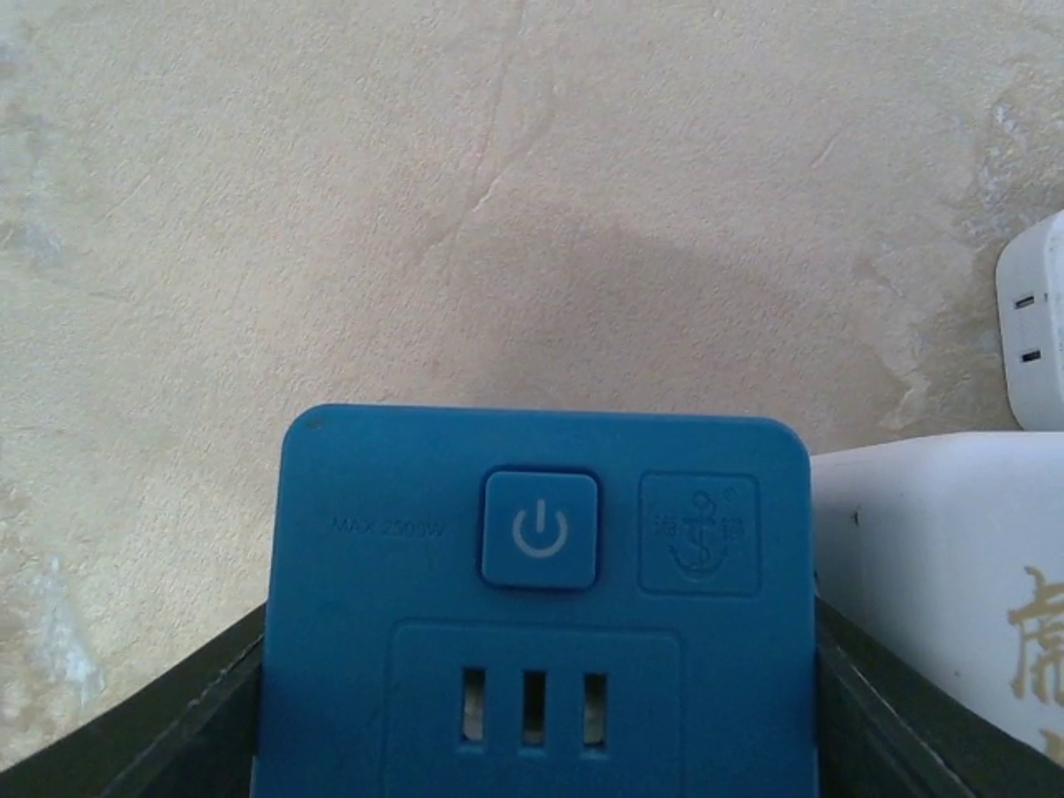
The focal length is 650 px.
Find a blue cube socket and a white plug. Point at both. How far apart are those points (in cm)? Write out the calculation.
Blue cube socket: at (556, 605), depth ~ 6.5 cm
White plug: at (1033, 258), depth ~ 14.6 cm
Offset in the image plane ~ 12.3 cm
Depth offset = 14.6 - 6.5 = 8.1 cm
Distance = sqrt(offset in the image plane**2 + depth offset**2) = sqrt(12.3**2 + 8.1**2) = 14.7 cm
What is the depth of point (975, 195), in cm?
16.0
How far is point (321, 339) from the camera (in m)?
0.160
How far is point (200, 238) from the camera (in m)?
0.164
